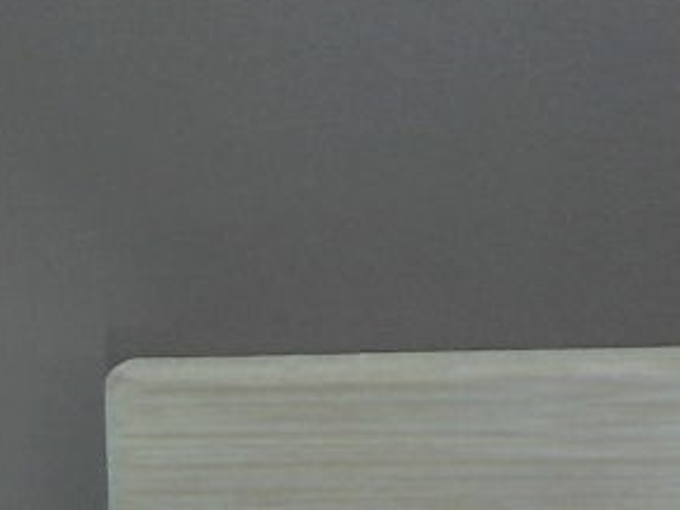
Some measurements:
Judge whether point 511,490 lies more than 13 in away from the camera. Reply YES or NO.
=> NO
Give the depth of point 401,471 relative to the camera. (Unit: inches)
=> Estimated at 9.4 in.
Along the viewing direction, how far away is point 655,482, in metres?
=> Somewhere near 0.235 m.
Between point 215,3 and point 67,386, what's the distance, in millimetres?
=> Around 97 mm.
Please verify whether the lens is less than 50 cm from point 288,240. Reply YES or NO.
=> YES
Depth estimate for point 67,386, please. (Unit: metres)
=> It's 0.260 m away.
